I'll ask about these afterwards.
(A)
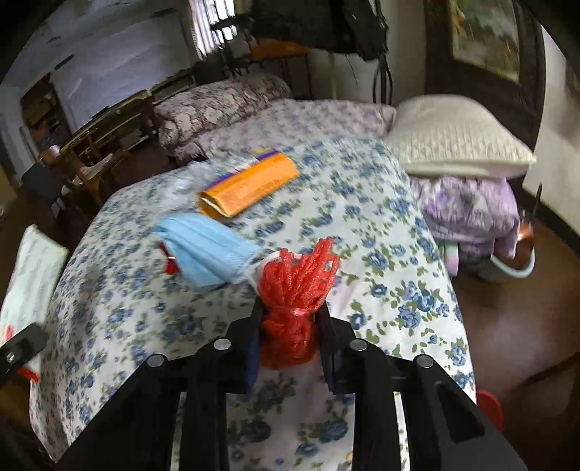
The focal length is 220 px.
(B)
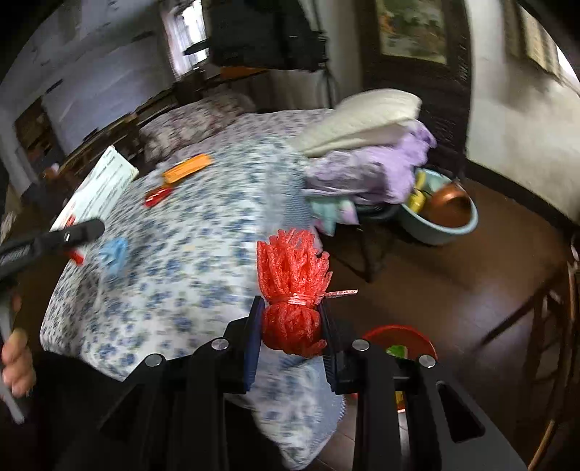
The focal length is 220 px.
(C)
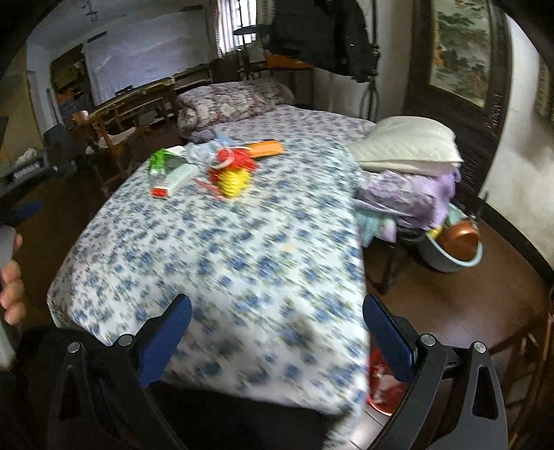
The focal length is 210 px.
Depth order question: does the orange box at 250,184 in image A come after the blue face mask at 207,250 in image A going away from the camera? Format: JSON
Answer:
{"answer": true}
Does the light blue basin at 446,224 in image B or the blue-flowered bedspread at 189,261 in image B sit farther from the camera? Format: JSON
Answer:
{"answer": "light blue basin"}
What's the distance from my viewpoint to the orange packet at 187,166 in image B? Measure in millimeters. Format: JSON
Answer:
{"answer_mm": 388}
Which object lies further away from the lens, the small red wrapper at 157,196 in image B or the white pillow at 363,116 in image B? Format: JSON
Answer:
{"answer": "white pillow"}
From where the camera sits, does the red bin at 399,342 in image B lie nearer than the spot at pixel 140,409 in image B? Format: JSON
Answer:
{"answer": false}
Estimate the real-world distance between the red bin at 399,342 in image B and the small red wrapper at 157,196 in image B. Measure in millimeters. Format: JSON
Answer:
{"answer_mm": 635}
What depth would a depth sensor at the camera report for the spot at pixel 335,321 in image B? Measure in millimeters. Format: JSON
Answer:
{"answer_mm": 94}
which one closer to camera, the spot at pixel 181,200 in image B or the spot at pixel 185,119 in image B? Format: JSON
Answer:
{"answer": "spot at pixel 181,200 in image B"}
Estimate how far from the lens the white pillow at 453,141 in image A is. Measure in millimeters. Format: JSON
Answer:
{"answer_mm": 307}
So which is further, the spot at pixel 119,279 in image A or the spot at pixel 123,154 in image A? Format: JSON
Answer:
{"answer": "spot at pixel 123,154 in image A"}
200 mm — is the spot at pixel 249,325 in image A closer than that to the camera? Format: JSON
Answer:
{"answer": true}
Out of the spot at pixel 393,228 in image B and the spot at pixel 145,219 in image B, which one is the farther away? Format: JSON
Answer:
{"answer": "spot at pixel 393,228 in image B"}
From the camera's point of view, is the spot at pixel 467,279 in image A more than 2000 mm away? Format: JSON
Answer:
{"answer": false}
